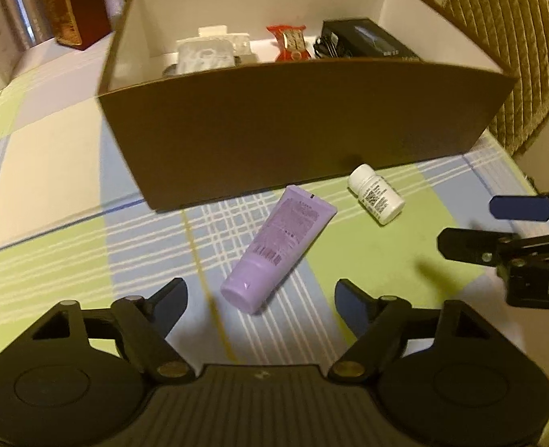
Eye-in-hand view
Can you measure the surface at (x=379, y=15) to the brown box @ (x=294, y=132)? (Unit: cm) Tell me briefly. Close to 32.6 cm.
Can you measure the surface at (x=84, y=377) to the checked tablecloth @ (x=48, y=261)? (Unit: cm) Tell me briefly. Close to 21.2 cm.
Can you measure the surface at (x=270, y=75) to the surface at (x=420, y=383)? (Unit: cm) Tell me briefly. Close to 14.9 cm.
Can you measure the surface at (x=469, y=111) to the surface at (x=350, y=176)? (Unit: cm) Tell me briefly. Close to 13.2 cm.
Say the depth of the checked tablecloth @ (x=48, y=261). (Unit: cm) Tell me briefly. The checked tablecloth @ (x=48, y=261) sits about 20.1 cm away.
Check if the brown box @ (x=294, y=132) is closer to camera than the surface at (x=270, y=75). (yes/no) No
